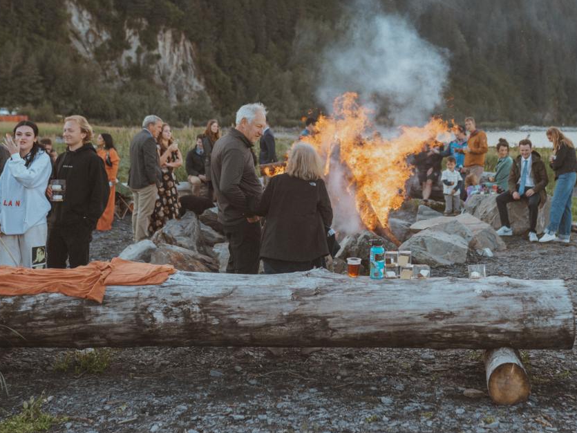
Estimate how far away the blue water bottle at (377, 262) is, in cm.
594.9
